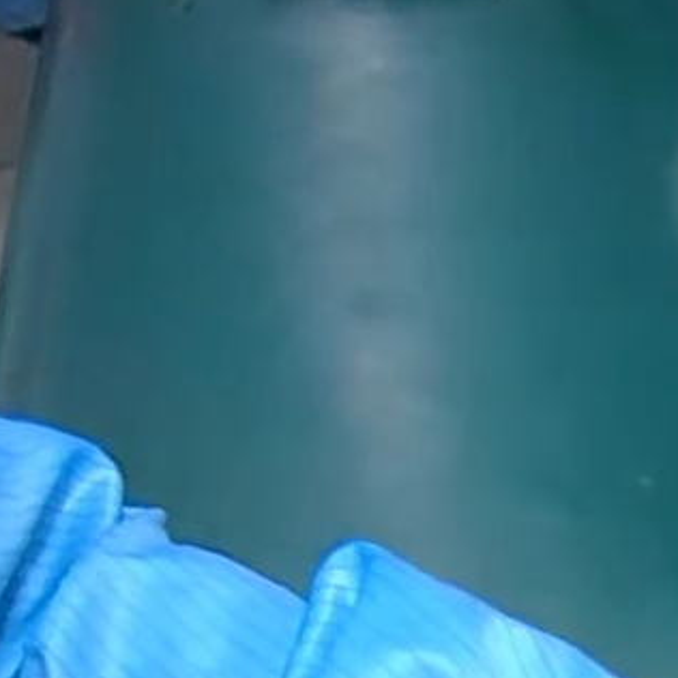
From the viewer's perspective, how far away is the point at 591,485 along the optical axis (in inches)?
19.06

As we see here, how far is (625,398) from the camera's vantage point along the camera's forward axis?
0.497m

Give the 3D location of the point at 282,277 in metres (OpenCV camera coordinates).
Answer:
(-0.024, -0.026, 0.574)

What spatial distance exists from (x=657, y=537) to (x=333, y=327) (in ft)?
0.524

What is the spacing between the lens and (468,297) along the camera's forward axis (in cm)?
54.9

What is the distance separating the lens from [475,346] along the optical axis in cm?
52.6

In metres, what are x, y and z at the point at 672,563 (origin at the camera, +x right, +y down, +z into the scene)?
(0.120, 0.081, 0.464)

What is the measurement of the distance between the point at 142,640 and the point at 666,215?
0.336 metres

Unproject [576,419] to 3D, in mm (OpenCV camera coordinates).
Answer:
(91, 31, 499)

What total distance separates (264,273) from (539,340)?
13.2cm

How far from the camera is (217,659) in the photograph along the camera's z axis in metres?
0.314

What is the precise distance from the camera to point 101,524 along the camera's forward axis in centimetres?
35.3

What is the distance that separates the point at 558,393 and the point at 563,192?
0.452 feet

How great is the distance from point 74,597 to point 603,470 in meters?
0.228

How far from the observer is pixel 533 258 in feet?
1.868

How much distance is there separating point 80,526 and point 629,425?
0.735 feet

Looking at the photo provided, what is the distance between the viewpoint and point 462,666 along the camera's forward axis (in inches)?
10.13

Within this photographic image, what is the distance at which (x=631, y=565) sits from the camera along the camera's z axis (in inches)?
18.41
